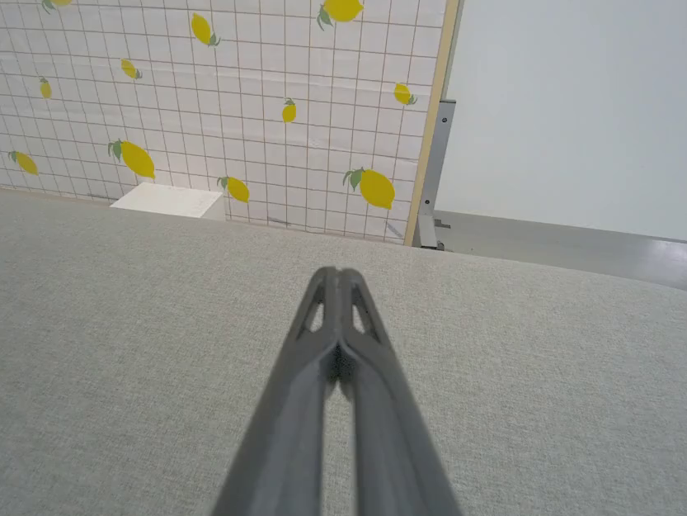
Please verify whether the lens is less than 600 millimetres from the point at [527, 402]. True or false?
True

Range to the point at [218, 418], in mm? A rough figure will do.
I'd estimate 249 millimetres.

From the camera's viewpoint, is the point at [524, 201] closer in than the point at [457, 432]? True or false?
False

What is the depth separation between the point at [399, 250] and the point at [595, 201], the farther of the two, in mm? A rough figure will do.
It's 601 millimetres farther away.

Can you tell how far the point at [227, 233] is from the camera, in mm? A rough figure will do.
That's 441 millimetres.

how far is it the point at [227, 233] to the point at [399, 250]
I need it in mm. A rough figure will do.
approx 188 millimetres

